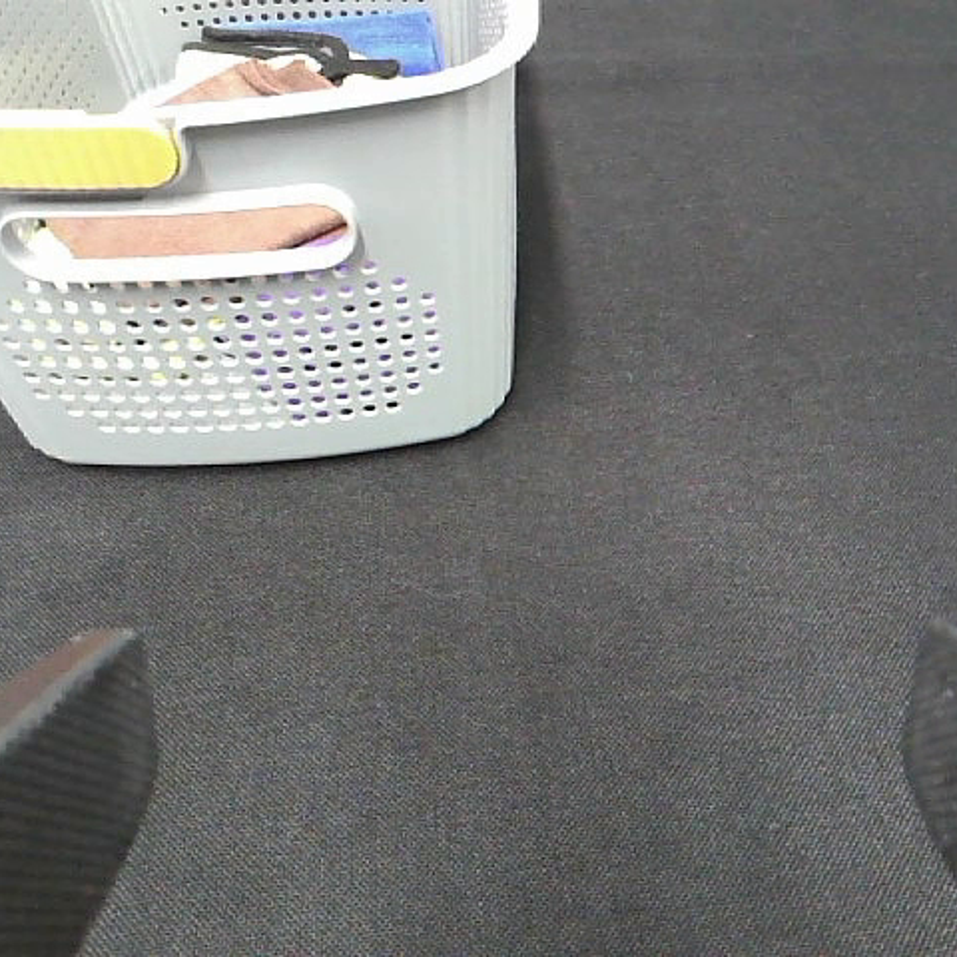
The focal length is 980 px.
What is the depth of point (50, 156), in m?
0.296
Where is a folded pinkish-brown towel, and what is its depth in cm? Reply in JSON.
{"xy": [194, 230], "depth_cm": 33.9}
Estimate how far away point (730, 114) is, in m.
0.609
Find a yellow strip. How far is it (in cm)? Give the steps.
Location: (26, 148)
Endpoints: (37, 128), (37, 188)
Apparent size = 188 - 128 = 60 px
Real size ~ 1.8 cm
Distance = focal length * real size / apparent size = 980 * 1.8 / 60 = 29.4 cm
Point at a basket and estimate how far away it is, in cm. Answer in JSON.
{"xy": [276, 300], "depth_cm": 35.7}
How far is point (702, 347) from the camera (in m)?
0.481
